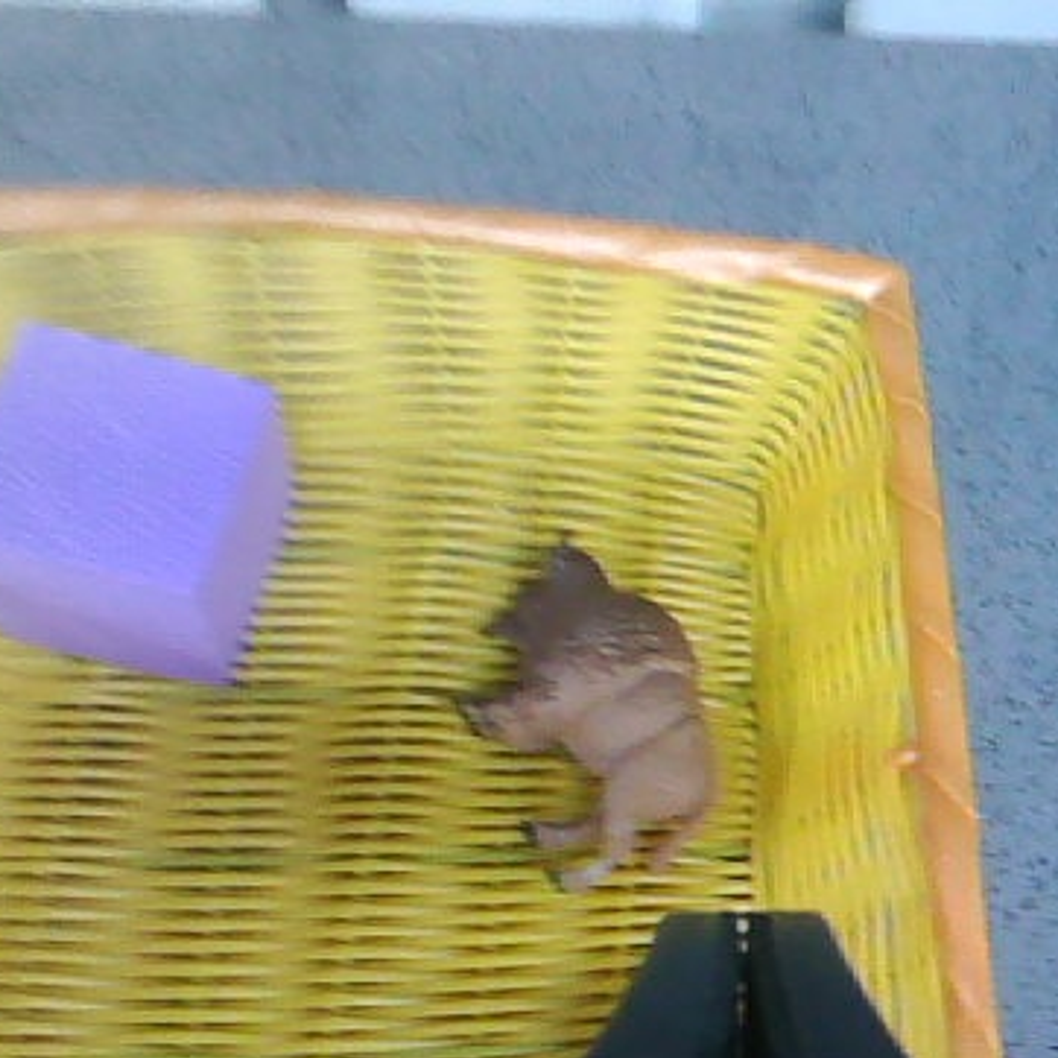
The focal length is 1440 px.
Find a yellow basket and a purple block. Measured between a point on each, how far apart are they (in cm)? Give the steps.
Yellow basket: at (261, 971), depth ≈ 35.4 cm
Purple block: at (112, 504), depth ≈ 33.8 cm
Gap in the image plane ≈ 11.6 cm
Depth gap = 35.4 - 33.8 = 1.6 cm
Total distance = √(gap in the image plane² + depth gap²) = √(11.6² + 1.6²) = 11.7 cm
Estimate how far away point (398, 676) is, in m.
0.393
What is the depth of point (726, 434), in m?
0.431
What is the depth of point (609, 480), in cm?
42.9
